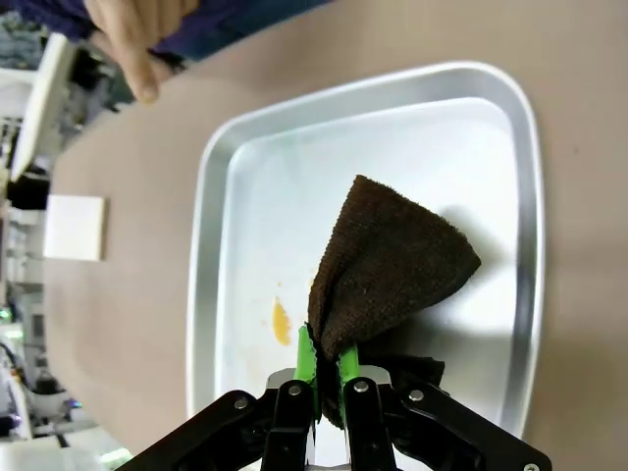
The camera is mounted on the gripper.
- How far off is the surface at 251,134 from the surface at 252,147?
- approx 0.5 inches
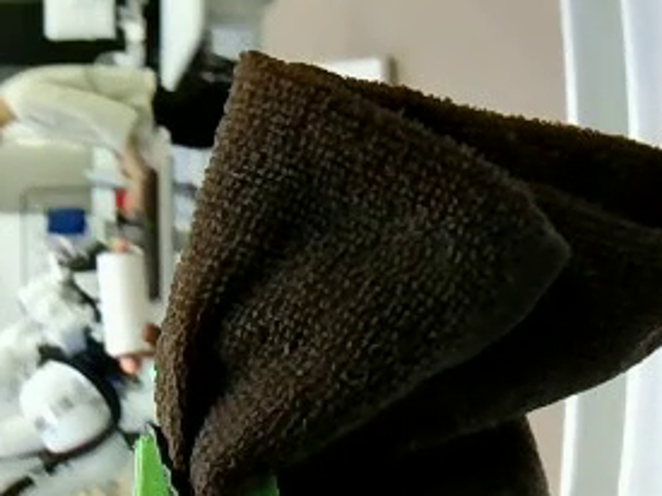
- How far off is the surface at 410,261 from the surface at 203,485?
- approx 1.7 inches
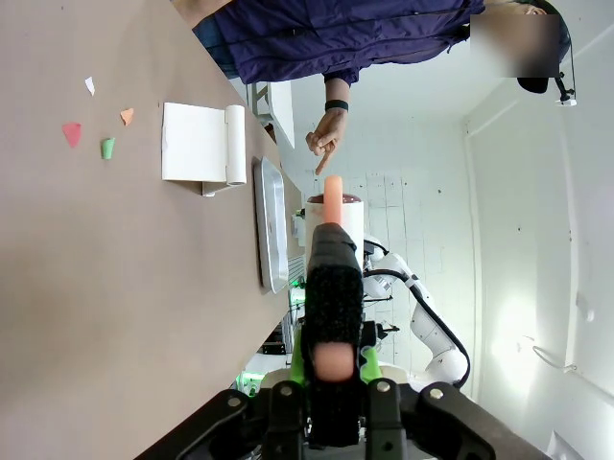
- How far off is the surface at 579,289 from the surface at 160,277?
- approx 100.2 inches
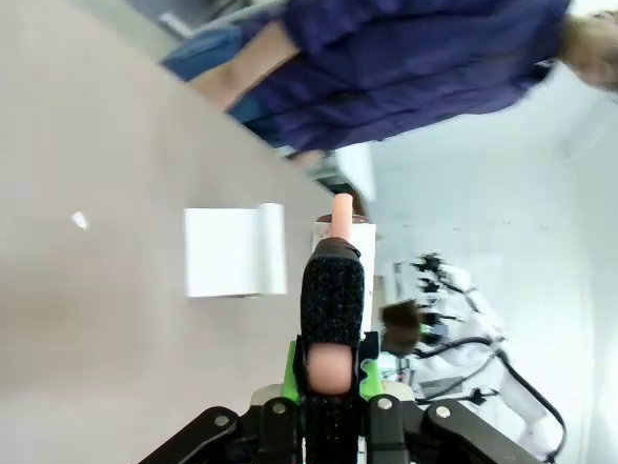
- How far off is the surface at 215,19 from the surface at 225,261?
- approx 94.4 inches
